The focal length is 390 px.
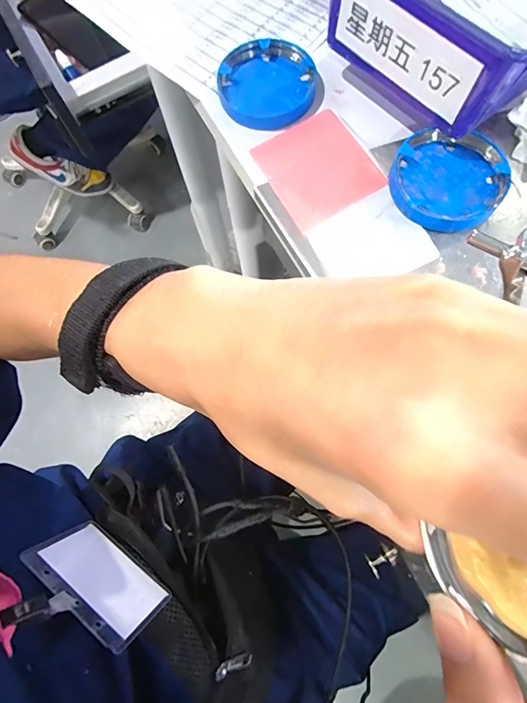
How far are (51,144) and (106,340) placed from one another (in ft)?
3.783

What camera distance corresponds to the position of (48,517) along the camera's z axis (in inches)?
12.52

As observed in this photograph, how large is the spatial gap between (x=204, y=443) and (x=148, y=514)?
115 millimetres

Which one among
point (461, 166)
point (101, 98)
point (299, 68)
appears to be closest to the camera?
point (461, 166)

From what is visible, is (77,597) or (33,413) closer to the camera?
(77,597)

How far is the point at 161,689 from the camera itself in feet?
1.025

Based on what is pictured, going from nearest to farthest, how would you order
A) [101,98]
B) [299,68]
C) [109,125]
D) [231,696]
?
1. [299,68]
2. [231,696]
3. [101,98]
4. [109,125]

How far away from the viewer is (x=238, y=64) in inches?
12.66

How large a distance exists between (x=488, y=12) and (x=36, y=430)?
1182 mm

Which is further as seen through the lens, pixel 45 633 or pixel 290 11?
pixel 290 11

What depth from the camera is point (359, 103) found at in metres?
0.318

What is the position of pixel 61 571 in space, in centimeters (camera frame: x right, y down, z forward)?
(-15.5, 16.9, 29.5)

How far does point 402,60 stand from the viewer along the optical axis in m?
0.259

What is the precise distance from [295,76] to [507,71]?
16.6 centimetres

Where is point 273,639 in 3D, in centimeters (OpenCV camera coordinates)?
(1.1, 30.0, 40.1)

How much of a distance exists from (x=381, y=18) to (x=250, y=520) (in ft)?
1.360

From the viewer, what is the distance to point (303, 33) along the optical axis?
338 millimetres

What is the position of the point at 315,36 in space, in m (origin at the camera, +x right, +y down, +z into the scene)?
(0.045, -0.274, 0.336)

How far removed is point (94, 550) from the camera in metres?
0.339

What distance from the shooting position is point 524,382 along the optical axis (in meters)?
0.072

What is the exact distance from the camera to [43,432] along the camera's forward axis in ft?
3.438

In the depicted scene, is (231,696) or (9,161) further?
(9,161)

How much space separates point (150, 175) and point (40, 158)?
38.1 cm
